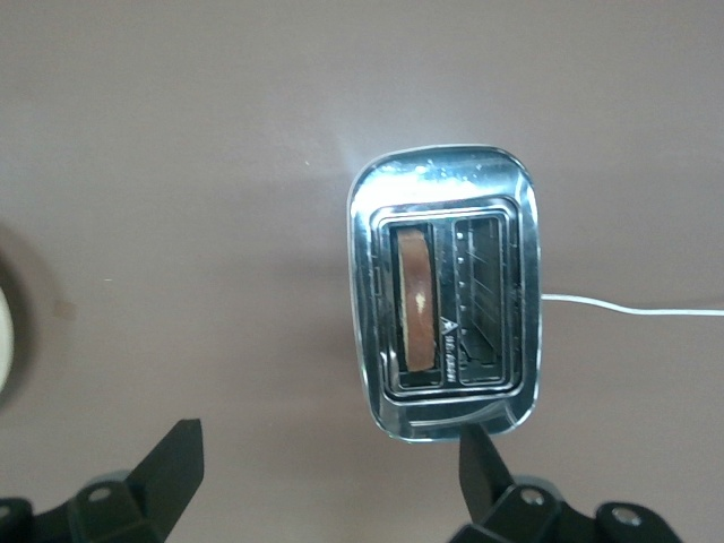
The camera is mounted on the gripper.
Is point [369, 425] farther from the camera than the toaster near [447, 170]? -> yes
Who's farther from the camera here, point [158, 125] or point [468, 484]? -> point [158, 125]
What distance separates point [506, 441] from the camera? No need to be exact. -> 0.58 m
